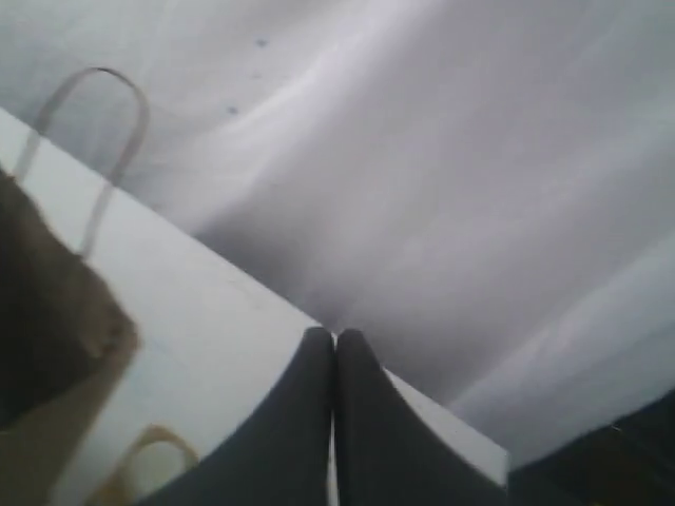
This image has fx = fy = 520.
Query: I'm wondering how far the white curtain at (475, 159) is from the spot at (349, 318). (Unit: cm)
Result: ~35.5 centimetres
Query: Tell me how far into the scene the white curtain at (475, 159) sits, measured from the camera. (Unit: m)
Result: ~0.645 metres
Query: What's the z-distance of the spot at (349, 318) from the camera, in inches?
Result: ~34.1 inches
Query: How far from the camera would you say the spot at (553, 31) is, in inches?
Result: ~21.4 inches
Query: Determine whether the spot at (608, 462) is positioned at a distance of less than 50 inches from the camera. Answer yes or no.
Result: no
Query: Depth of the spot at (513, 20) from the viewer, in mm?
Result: ~549 millimetres
